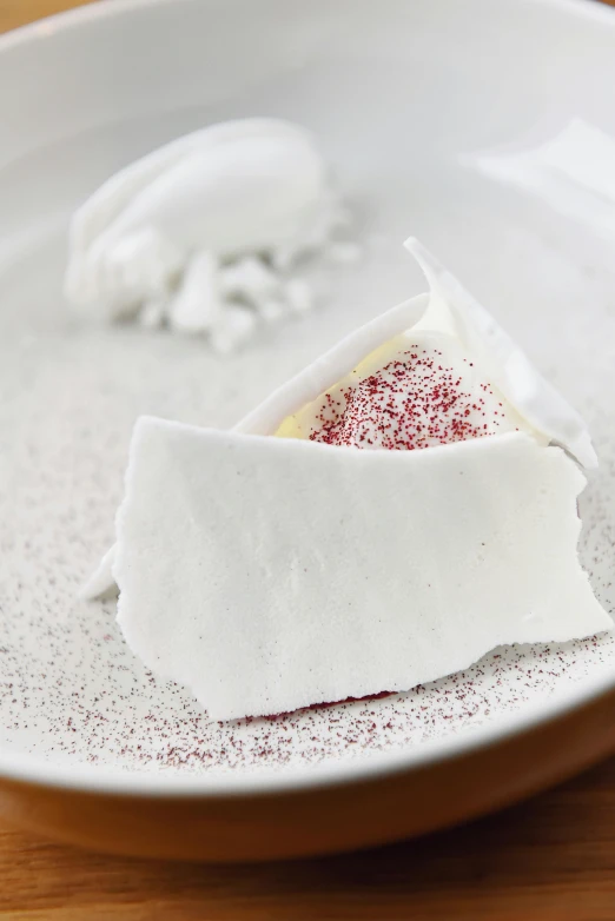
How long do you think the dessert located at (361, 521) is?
Roughly 3.7 inches at its longest.
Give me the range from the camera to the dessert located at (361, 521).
I'd estimate 12.6 inches.
